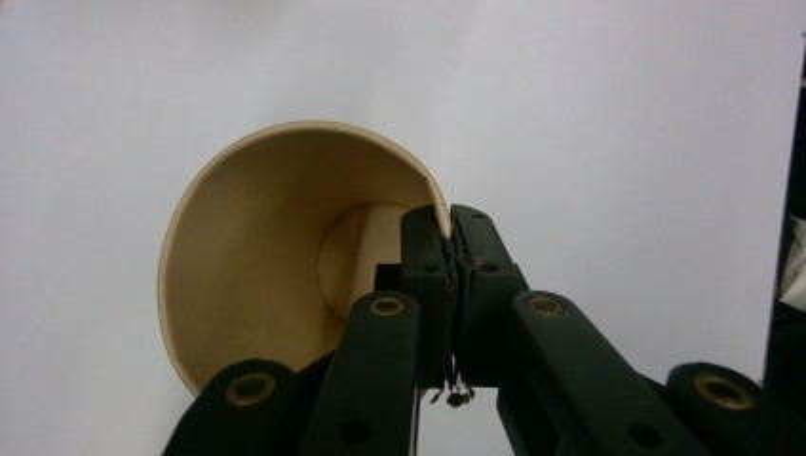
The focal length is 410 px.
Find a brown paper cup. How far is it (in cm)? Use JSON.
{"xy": [284, 232], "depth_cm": 14.7}
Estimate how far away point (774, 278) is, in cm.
21.7
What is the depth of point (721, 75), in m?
0.236
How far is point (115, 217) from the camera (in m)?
0.247
